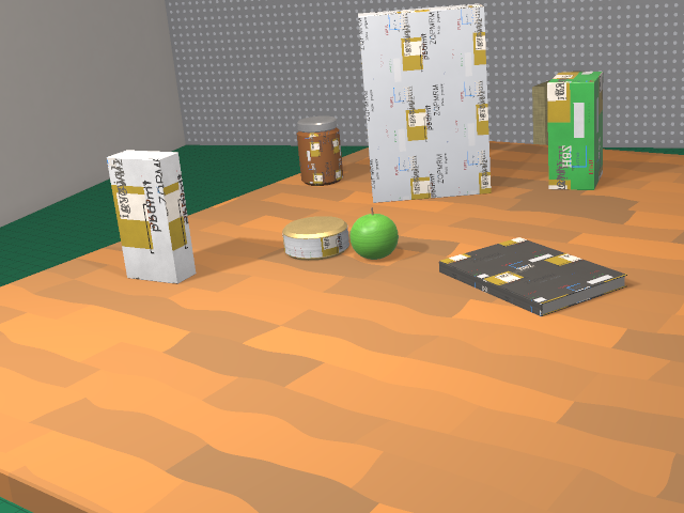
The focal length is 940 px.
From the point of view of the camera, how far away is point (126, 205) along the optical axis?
115.8cm

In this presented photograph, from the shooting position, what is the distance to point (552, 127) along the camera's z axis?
4.529 ft

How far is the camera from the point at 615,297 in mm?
1000

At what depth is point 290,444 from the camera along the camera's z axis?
2.540 feet

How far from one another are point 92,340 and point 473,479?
49.0cm

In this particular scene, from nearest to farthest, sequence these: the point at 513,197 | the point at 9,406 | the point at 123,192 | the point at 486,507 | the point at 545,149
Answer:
1. the point at 486,507
2. the point at 9,406
3. the point at 123,192
4. the point at 513,197
5. the point at 545,149

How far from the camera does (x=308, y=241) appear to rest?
1.189m

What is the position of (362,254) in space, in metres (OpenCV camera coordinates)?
(0.026, -0.002, 1.169)

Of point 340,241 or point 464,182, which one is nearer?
point 340,241

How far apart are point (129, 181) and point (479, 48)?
0.539m

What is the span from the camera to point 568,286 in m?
1.003

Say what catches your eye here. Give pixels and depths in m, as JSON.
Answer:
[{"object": "can", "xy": [315, 237], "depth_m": 1.187}, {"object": "jar", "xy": [320, 151], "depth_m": 1.524}, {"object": "box", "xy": [425, 102], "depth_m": 1.375}]

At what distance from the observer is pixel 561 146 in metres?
1.384

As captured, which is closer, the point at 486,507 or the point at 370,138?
the point at 486,507

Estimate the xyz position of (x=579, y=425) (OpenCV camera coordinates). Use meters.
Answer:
(0.193, 0.137, 0.758)

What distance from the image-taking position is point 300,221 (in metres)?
1.245

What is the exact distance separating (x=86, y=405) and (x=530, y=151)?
101.5 centimetres

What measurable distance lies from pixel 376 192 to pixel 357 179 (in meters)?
0.157
